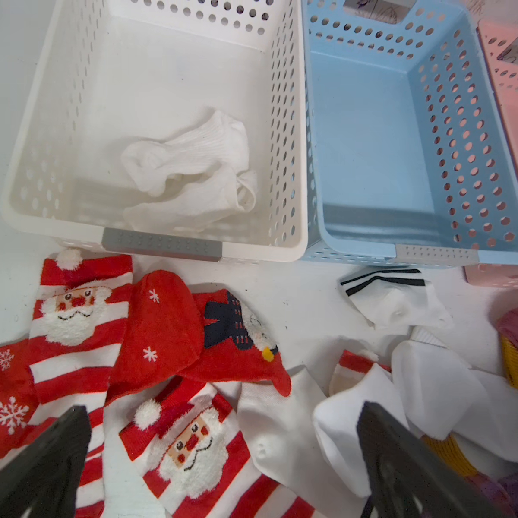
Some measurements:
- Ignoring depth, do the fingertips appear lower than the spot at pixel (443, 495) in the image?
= no
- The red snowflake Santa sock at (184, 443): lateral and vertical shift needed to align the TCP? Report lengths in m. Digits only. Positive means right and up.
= [-0.033, -0.137]
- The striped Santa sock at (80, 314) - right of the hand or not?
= no
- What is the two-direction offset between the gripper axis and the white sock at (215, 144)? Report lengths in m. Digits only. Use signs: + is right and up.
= [-0.010, +0.051]
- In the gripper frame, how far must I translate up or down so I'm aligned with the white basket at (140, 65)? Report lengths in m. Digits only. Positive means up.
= +0.118
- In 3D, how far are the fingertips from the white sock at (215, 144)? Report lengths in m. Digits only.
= 0.238
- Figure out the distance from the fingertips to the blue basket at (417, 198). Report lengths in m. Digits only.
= 0.363
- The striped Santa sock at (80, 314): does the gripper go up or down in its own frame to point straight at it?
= down
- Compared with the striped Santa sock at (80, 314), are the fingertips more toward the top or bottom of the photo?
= bottom
